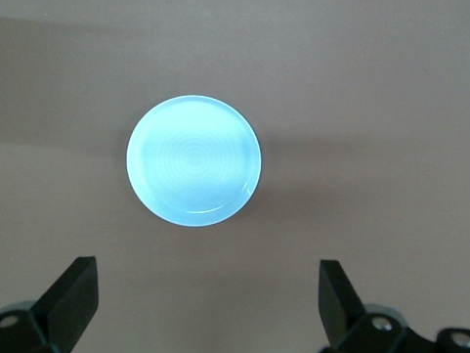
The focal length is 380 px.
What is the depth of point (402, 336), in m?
0.099
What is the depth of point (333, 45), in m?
0.513
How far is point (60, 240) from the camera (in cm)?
55.5
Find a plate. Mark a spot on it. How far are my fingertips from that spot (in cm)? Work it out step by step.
Where the fingertips would meet: at (212, 269), depth ≈ 16.4 cm
Plate: at (193, 150), depth ≈ 53.4 cm
Forward = object depth − fingertip depth = 53.4 − 16.4 = 37.0 cm
Right of the fingertips ≈ -5.0 cm
Down from the fingertips ≈ -3.4 cm
Total distance = √(forward² + right² + down²) = √(37.0² + (-5.0)² + (-3.4)²) = 37.5 cm
